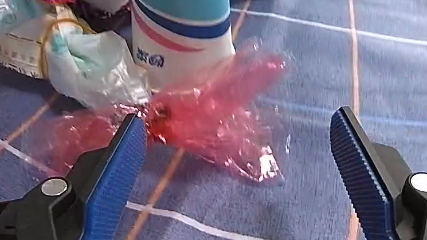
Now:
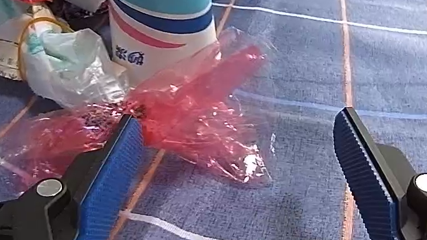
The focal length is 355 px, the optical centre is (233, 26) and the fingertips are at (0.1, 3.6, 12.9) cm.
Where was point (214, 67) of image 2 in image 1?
[237, 74]
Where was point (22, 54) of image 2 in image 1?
[45, 54]
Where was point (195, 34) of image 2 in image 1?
[214, 40]
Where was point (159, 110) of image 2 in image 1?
[182, 112]
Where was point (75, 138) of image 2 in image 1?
[101, 137]
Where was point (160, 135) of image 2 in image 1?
[184, 135]
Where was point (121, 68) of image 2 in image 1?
[141, 70]
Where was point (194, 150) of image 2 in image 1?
[213, 150]
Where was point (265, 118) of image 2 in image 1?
[279, 122]
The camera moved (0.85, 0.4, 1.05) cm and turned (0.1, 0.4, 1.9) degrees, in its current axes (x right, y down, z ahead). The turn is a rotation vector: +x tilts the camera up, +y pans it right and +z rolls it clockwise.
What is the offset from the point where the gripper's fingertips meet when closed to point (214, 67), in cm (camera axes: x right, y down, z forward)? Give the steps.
In image 1: (237, 74)
Lens distortion: small
Corrected for the turn = (237, 74) rotated by (-0.1, -0.4, -1.9) degrees = (236, 75)
Parallax in x = 236 - 214 = 22 px
Pixels from centre = 236 - 233 = 3 px
Depth = (focal length * move right - pixels from centre * move ahead) / parallax = (355 * 0.85 - 3 * 1.05) / 22 = (301.75 - 3.15) / 22 = 298.6 / 22 = 13.6 cm
Right of the camera = (x - centre x) * depth / focal length = (214 - 233) * 13.6 / 355 = -0.7 cm
Down from the camera = (y - centre y) * depth / focal length = (67 - 26) * 13.6 / 355 = 1.6 cm
Offset = (right, down, depth) - fingertips = (-0.7, 1.6, 13.6) - (0.1, 3.6, 12.9) = (-0.8, -2.0, 0.7) cm
Would the fingertips close on that exact spot? no
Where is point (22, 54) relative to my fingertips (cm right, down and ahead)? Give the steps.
In image 1: (45, 54)
Lens distortion: too large to triangulate
Estimated depth: about 16.8 cm
Right of the camera: about -11.5 cm
Down from the camera: about 1.5 cm
Offset = (right, down, depth) - fingertips = (-11.5, 1.5, 16.8) - (0.1, 3.6, 12.9) = (-11.6, -2.1, 3.9) cm
Would the fingertips close on that exact spot? no
